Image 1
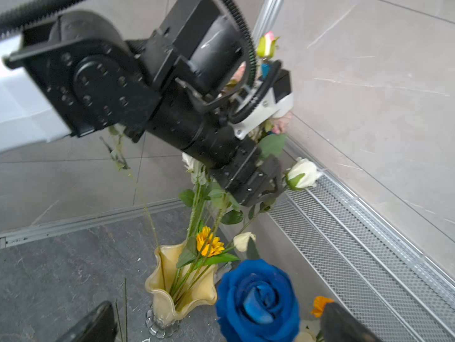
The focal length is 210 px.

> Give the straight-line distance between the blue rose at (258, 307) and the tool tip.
79 mm
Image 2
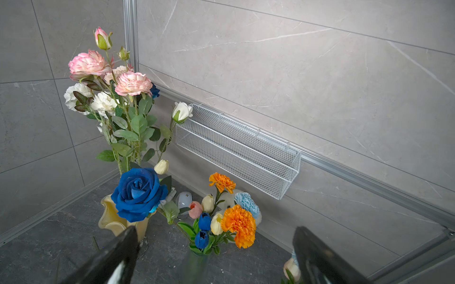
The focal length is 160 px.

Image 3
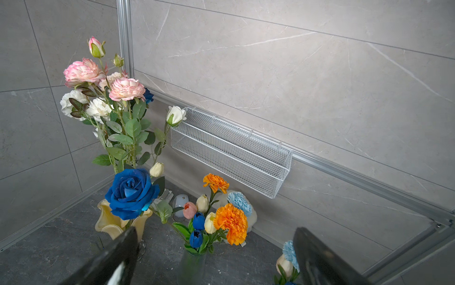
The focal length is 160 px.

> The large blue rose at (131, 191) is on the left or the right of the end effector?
Left
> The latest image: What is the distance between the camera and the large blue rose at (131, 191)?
229 mm
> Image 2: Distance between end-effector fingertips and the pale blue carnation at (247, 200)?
315 mm
